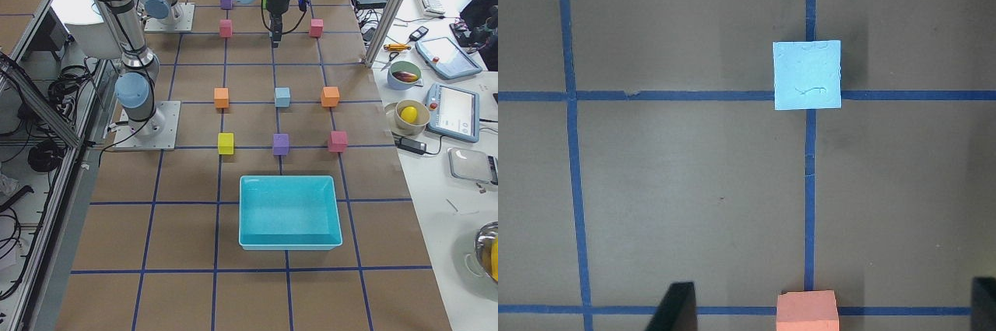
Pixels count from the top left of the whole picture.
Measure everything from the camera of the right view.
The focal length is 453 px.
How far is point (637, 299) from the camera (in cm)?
49.5
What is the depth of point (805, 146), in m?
0.467
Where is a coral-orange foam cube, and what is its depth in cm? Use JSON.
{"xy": [807, 323], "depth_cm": 43.1}
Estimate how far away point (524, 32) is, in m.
0.450
